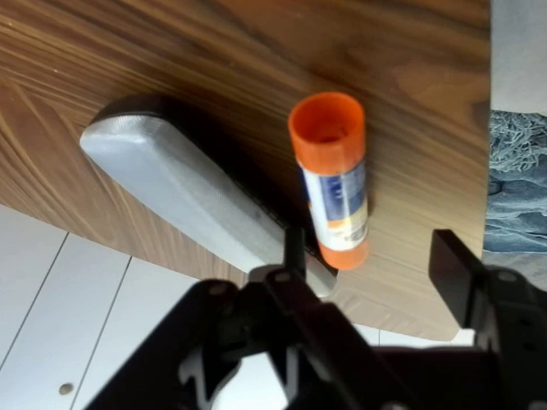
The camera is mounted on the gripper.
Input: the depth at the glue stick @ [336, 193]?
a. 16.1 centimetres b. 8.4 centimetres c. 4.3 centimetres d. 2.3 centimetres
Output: a
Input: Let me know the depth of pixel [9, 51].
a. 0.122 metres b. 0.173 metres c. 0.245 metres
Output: b
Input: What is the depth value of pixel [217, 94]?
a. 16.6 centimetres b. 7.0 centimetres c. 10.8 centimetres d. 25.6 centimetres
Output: a
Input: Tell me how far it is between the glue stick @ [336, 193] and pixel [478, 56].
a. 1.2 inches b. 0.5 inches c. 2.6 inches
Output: c
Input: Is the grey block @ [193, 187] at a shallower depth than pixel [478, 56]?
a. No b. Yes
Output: a
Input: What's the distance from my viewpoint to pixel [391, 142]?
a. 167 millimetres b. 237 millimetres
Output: a
